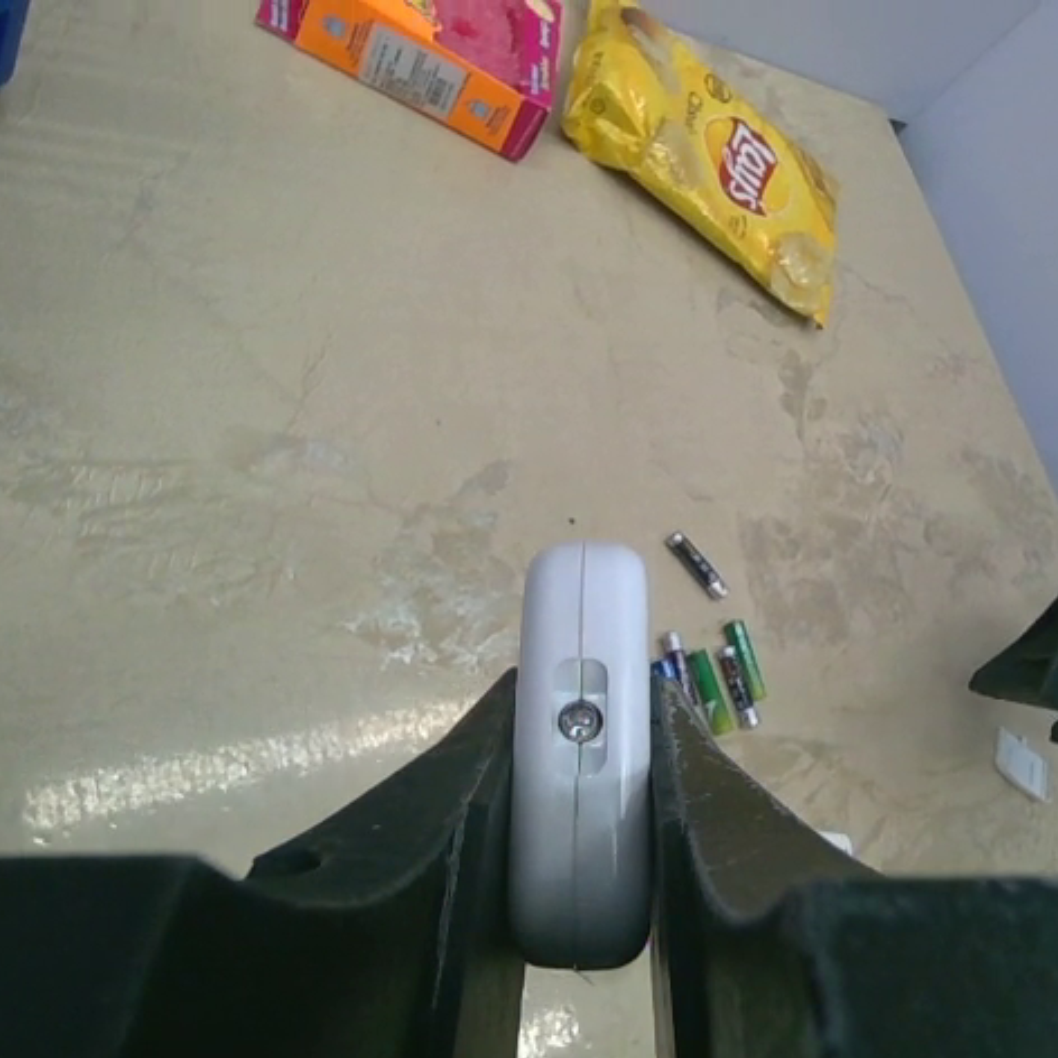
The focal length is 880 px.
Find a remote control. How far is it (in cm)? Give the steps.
Location: (581, 763)
Endpoints: (579, 541), (579, 969)
Span in pixels = 969 - 541 = 428 px
Physical span ≈ 5.2 cm
Distance = focal length · physical span / span in pixels = 880 · 5.2 / 428 = 10.7 cm
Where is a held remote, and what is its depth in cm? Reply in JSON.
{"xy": [583, 819], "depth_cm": 10.0}
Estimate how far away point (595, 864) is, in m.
0.098
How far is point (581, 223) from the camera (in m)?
0.526
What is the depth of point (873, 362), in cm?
65.5
